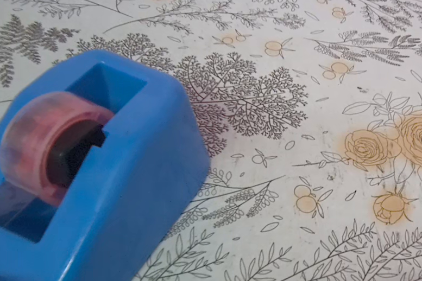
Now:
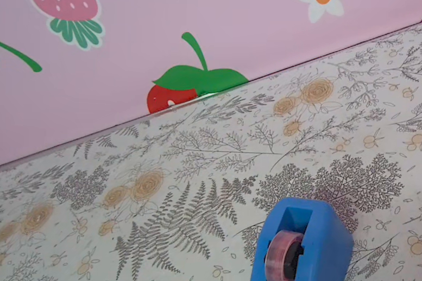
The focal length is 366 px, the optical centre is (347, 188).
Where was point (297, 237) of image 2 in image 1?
[96, 113]
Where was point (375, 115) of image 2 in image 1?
[289, 21]
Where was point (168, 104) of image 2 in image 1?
out of view
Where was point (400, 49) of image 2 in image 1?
out of view
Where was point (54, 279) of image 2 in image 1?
out of view
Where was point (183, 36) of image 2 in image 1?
out of view
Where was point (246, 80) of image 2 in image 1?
out of view
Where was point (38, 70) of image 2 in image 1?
out of view
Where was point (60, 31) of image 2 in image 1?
out of view
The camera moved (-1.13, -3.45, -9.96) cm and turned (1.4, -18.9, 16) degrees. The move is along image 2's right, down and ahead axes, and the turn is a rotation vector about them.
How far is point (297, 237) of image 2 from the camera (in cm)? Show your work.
Match in image 1: (96, 113)
Lens distortion: small, but non-square pixels can throw off triangulation
Depth by eye ≈ 25.4 cm
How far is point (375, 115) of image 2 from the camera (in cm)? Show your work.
Match in image 1: (289, 21)
Lens distortion: small, but non-square pixels can throw off triangulation
Depth by eye ≈ 37.9 cm
